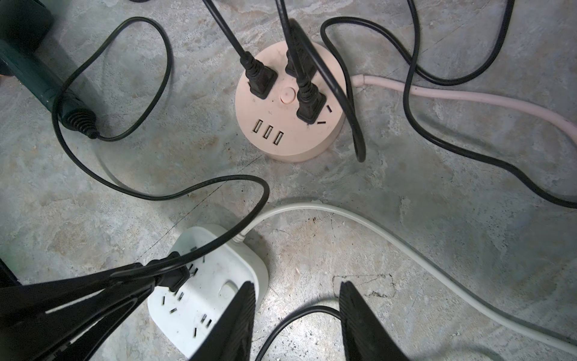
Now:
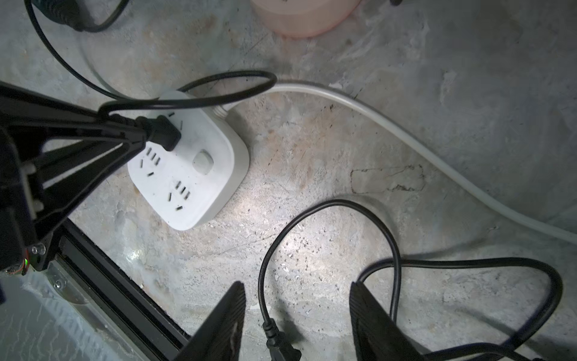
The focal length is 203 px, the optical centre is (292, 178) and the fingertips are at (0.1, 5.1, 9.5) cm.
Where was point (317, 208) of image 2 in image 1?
[303, 313]
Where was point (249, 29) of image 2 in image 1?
[245, 150]
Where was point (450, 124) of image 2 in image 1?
[410, 240]
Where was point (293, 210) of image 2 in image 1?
[281, 312]
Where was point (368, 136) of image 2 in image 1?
[345, 246]
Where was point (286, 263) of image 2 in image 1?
out of view
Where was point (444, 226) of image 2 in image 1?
[415, 331]
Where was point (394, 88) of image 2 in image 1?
[364, 207]
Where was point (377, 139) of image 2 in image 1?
[354, 249]
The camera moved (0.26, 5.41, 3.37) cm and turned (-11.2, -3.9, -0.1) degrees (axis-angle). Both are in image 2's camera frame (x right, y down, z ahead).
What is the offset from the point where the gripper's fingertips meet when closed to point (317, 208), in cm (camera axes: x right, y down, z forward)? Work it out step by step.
Match in image 1: (303, 313)
Lens distortion: small, but non-square pixels can throw off triangulation
Depth by eye ≈ 17.3 cm
Right of the camera ≈ 2.1 cm
Down from the camera ≈ 2.4 cm
Offset = (right, down, depth) − fingertips = (2.1, 2.4, 17.3) − (0.1, 5.1, 9.5) = (2.0, -2.7, 7.8) cm
Between the fingers? no
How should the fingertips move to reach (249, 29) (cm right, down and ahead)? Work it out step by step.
Match in image 1: (245, 150)
Lens distortion: small, but non-square pixels can throw off triangulation
Depth by eye ≈ 18.6 cm
Right of the camera ≈ -4.0 cm
Down from the camera ≈ -12.7 cm
Offset = (right, down, depth) − fingertips = (-4.0, -12.7, 18.6) − (0.1, 5.1, 9.5) = (-4.1, -17.8, 9.1) cm
Between the fingers? no
